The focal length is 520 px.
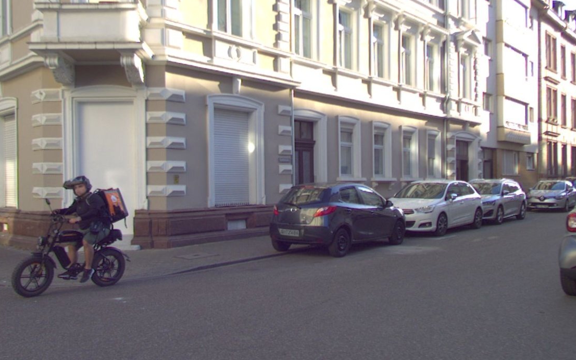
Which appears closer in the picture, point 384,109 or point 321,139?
point 321,139

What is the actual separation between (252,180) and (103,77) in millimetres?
4588

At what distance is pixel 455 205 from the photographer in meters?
14.6

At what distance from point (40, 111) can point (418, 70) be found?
1498 centimetres

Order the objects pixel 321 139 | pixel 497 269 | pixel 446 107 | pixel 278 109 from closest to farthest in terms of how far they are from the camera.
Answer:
pixel 497 269
pixel 278 109
pixel 321 139
pixel 446 107

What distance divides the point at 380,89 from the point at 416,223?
22.5ft

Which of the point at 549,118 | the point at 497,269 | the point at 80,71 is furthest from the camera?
the point at 549,118

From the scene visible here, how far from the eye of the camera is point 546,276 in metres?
8.03

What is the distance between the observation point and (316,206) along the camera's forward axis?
11710mm

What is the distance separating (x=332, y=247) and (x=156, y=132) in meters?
4.68

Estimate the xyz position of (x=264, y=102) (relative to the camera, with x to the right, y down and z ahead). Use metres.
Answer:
(-0.64, -2.03, 14.09)

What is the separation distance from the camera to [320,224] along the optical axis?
1002 centimetres

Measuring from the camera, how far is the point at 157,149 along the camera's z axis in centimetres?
1158

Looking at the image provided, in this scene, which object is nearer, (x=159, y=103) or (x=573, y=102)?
(x=159, y=103)

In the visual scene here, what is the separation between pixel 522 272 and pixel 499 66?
73.2 ft

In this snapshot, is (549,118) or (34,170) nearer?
(34,170)

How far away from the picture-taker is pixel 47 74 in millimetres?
11433

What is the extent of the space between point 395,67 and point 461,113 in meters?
5.61

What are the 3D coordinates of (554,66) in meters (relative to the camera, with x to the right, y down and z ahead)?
(18.12, -7.54, 36.31)

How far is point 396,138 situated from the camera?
19943mm

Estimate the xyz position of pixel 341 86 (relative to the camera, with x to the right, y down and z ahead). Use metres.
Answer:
(1.74, -2.99, 17.15)

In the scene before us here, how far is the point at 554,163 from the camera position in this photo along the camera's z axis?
3611 centimetres

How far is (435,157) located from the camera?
22.7 meters
